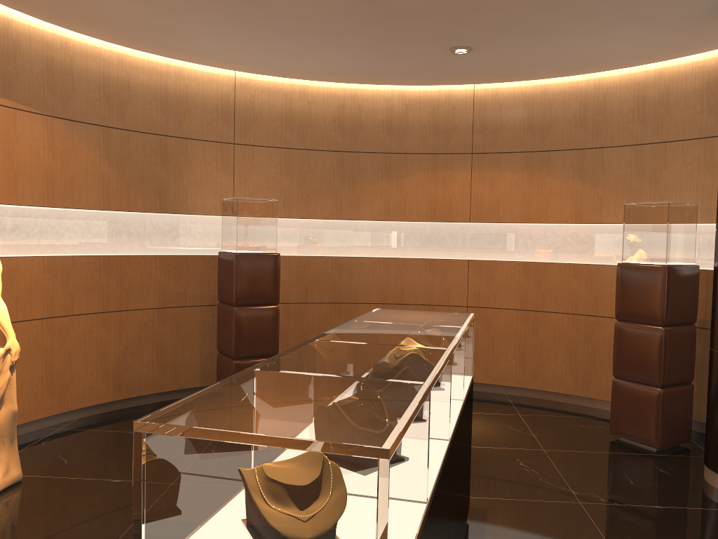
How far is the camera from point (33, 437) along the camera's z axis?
196 inches

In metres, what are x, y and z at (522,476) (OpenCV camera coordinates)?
(1.15, 1.46, 4.39)

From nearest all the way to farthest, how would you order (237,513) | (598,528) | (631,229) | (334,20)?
(237,513) → (598,528) → (334,20) → (631,229)

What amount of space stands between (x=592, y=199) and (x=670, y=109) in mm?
1063

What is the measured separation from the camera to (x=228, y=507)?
4.50ft

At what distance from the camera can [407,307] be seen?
22.7ft

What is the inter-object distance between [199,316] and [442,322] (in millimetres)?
3686

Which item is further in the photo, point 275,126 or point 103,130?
point 275,126

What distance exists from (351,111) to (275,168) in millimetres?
1051

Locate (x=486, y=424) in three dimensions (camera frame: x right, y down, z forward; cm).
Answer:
(115, 140, 561)

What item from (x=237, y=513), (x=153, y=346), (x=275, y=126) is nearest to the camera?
(x=237, y=513)

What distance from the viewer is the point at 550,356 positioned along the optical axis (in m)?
6.47

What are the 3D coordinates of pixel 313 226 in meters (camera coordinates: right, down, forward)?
(-0.49, -0.47, 6.79)

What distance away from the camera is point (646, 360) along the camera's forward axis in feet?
16.4

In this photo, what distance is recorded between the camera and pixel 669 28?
476 centimetres

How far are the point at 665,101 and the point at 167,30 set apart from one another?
444 cm

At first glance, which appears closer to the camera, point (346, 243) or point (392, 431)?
point (392, 431)

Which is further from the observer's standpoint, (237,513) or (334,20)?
(334,20)

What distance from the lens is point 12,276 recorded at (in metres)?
4.86

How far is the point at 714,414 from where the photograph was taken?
4.29 m

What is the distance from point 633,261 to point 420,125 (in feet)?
9.07

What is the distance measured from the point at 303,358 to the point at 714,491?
3489mm

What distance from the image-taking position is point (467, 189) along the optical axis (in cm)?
675
